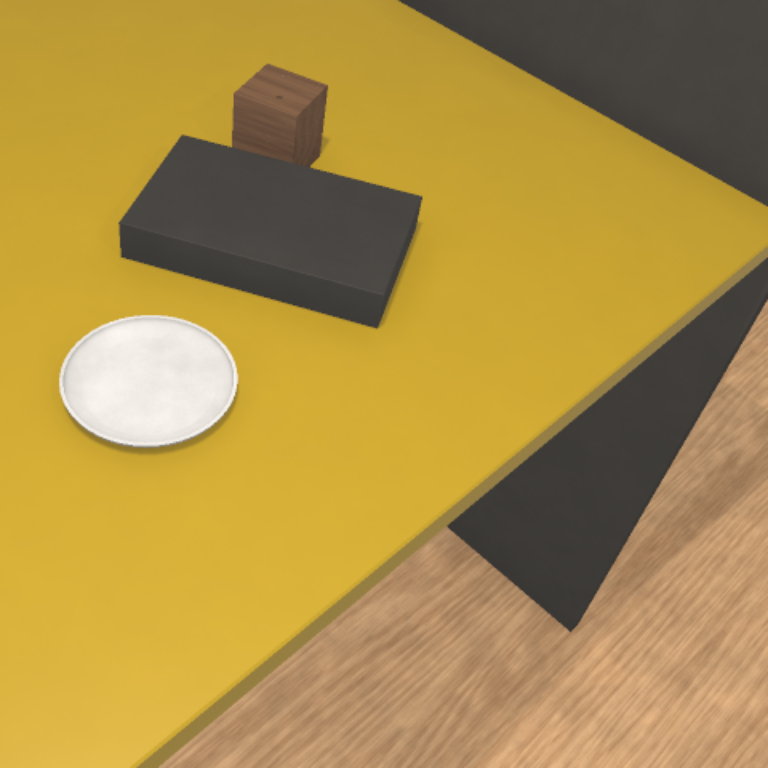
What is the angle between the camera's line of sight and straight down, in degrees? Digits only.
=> 43
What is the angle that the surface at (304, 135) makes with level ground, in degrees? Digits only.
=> 90
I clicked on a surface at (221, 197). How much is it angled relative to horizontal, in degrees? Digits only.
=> 0
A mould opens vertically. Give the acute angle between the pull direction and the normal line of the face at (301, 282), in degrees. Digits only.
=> 89
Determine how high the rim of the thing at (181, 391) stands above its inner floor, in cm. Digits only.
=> 0.9
